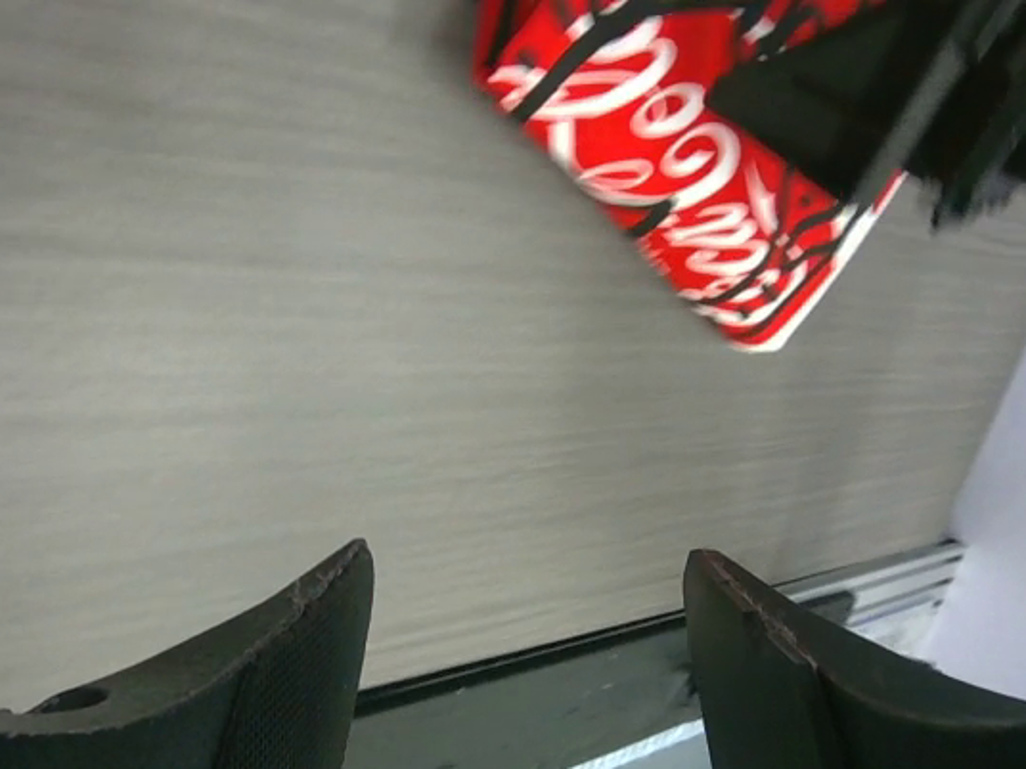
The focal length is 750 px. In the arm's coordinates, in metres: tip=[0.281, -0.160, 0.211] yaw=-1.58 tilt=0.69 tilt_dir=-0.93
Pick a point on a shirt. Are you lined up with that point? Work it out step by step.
Shirt: at (684, 144)
Going straight down, the gripper lands at: (258, 314)
Error right in the image ≈ 0.171 m
Error up in the image ≈ 0.059 m
Image right, in the arm's axes = (cos(yaw), sin(yaw)) = (cos(-1.58), sin(-1.58)) = (-0.009, -1.000)
Image up, in the arm's axes = (-sin(yaw), cos(yaw)) = (1.000, -0.009)
Move = error right * image right + error up * image up = 0.171 * (-0.009, -1.000) + 0.059 * (1.000, -0.009) = (0.057, -0.172) m
Target = tip + move = (0.281, -0.160) + (0.057, -0.172) = (0.338, -0.332) m
Distance to move = sqrt(0.057^2 + (-0.172)^2) = 0.181 m
Lined up (within 0.02 m)? 0.181 >= 0.02, so no
